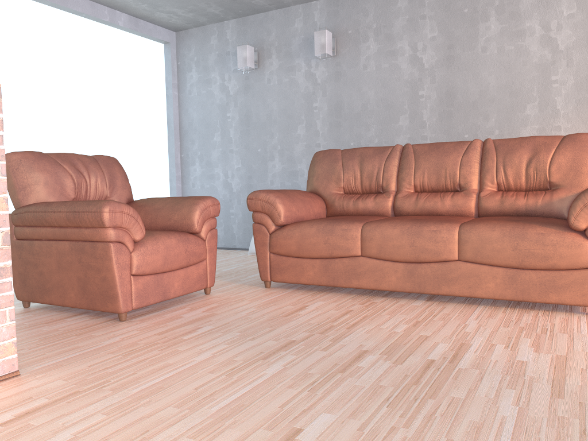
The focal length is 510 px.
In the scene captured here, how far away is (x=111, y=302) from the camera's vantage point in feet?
8.48

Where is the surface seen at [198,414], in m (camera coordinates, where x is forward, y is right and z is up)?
(1.51, -0.28, -0.57)

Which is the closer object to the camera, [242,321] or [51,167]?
[242,321]

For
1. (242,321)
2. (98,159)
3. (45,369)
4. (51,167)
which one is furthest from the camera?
(98,159)

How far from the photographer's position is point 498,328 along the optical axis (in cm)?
233

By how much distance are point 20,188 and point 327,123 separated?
2918mm

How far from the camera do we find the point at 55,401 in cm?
163

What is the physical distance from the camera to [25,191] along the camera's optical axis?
2.86 metres

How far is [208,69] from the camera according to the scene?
5618mm

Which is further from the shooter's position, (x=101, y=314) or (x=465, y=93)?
(x=465, y=93)

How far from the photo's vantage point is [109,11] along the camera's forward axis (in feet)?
16.4

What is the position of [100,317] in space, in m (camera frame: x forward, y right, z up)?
(2.72, -1.03, -0.52)

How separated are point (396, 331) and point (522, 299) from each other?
770 mm

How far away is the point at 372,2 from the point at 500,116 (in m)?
1.58

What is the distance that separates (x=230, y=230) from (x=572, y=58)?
3.58 metres

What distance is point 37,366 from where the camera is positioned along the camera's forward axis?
196 centimetres

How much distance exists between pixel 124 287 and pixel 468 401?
1744 mm

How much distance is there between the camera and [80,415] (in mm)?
1521

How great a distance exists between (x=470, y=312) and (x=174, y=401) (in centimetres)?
164

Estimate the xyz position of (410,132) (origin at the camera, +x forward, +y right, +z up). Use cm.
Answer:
(459, 105, 79)

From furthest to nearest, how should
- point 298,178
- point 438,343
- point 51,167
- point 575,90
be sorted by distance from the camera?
point 298,178 > point 575,90 > point 51,167 > point 438,343

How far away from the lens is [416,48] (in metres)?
4.51

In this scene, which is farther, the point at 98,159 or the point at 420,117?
the point at 420,117
